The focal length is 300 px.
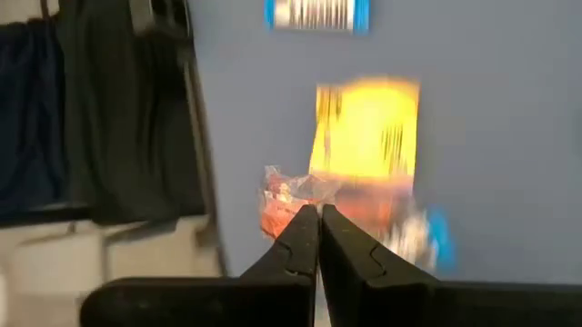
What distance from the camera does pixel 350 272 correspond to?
0.217ft

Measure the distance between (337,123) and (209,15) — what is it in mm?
171

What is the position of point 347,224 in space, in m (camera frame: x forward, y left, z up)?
(0.086, -0.016, -0.017)

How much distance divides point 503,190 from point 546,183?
0.023 meters

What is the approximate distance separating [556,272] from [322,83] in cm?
20.6

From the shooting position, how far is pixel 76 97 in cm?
47.9

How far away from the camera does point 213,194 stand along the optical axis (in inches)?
11.28

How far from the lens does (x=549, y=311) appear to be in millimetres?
36

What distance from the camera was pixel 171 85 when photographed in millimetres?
460

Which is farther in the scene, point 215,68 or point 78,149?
point 78,149

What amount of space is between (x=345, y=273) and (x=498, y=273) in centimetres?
18.6

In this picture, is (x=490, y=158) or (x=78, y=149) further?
(x=78, y=149)

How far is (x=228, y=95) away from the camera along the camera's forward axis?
27.6 cm

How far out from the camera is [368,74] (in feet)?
0.743

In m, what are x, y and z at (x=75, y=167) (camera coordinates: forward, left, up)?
(0.496, 0.372, -0.004)

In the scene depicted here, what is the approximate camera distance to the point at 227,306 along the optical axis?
0.035 m

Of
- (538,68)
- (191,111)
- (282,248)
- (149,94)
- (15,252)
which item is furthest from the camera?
(15,252)
